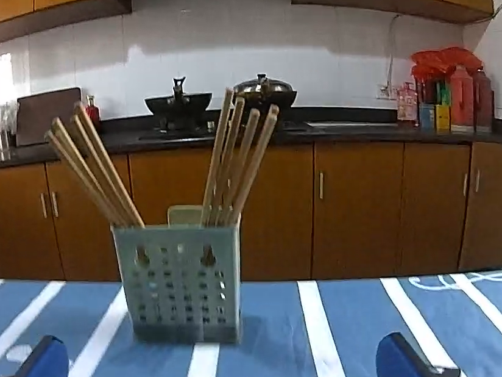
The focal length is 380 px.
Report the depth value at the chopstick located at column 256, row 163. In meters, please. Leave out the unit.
0.32

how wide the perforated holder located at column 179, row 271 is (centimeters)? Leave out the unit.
13

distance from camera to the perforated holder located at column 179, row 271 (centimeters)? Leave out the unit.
39

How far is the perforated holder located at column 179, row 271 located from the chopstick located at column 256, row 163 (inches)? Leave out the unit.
6

